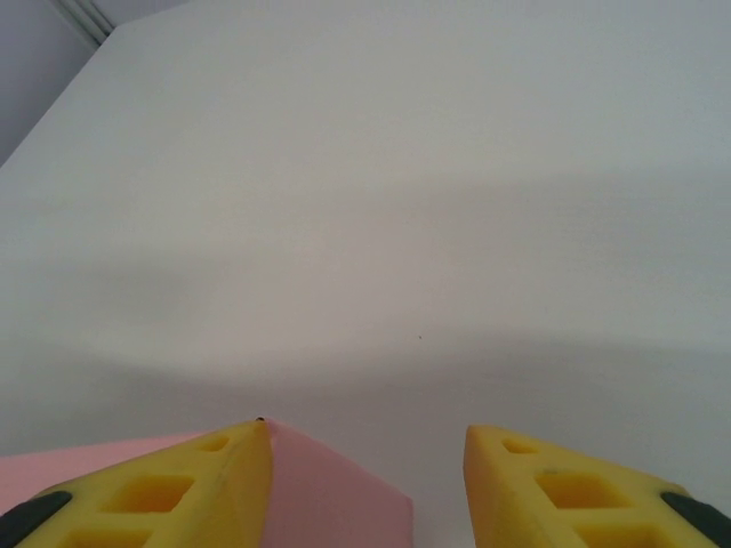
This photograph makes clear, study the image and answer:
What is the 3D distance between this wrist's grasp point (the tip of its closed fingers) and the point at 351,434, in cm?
10.3

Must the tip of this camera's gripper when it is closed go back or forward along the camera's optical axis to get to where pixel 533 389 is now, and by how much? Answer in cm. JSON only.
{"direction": "forward", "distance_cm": 7.8}

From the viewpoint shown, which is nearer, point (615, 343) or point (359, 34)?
point (615, 343)

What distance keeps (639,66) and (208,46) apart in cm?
41.6

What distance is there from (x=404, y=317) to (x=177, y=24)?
0.53 m

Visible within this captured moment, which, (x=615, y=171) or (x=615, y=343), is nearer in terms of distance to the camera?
(x=615, y=343)

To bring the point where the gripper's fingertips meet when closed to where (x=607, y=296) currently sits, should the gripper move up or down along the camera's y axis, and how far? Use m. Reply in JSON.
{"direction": "up", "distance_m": 0.027}

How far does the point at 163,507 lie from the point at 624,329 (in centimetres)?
16.5

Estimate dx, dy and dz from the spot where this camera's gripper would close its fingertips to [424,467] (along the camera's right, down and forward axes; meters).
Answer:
(0.021, 0.040, 0.079)

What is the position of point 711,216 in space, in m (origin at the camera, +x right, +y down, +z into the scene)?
(0.139, -0.023, 0.179)

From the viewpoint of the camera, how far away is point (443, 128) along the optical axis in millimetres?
266

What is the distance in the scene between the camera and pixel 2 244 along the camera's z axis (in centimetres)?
41.3

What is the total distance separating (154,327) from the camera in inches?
10.78

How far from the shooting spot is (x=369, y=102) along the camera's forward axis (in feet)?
1.01

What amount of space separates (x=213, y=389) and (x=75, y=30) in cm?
67.4

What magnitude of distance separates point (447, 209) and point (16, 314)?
0.34 meters

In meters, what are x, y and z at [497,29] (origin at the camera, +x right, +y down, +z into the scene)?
(0.087, -0.164, 0.296)

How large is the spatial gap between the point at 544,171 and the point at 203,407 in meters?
0.21

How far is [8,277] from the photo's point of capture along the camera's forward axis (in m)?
0.38

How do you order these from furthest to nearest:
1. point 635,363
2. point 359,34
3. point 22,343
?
point 359,34 > point 22,343 > point 635,363

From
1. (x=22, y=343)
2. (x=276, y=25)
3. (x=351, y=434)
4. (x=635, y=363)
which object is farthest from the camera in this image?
(x=276, y=25)

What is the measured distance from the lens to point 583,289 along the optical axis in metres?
0.18

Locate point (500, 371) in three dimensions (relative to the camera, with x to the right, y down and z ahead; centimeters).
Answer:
(5.4, 4.0, 18.0)

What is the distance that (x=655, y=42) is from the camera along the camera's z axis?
23.7 cm

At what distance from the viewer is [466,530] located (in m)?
0.16

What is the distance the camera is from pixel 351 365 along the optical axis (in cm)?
20.8

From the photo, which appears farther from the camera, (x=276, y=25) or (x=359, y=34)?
(x=276, y=25)
